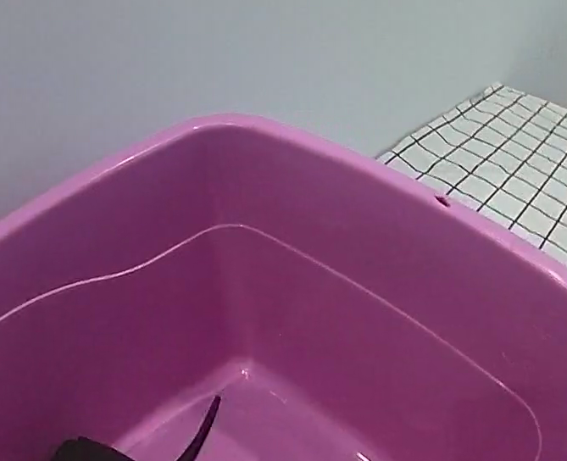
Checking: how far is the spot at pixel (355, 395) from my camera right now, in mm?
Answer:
317 millimeters.
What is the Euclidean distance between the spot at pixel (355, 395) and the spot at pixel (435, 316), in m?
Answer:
0.09 meters.
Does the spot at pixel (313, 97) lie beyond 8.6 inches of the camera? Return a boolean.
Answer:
True
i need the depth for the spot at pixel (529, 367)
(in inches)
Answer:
9 inches.
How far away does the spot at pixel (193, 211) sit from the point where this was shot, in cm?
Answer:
29 centimeters.
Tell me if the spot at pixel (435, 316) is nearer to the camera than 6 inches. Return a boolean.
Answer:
False
